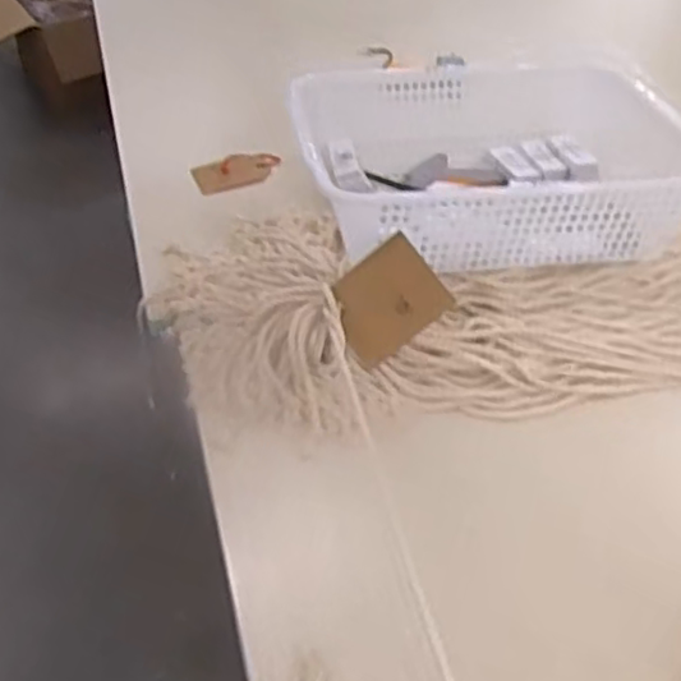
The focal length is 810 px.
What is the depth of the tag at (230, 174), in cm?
105.5
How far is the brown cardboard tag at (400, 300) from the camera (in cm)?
78.5
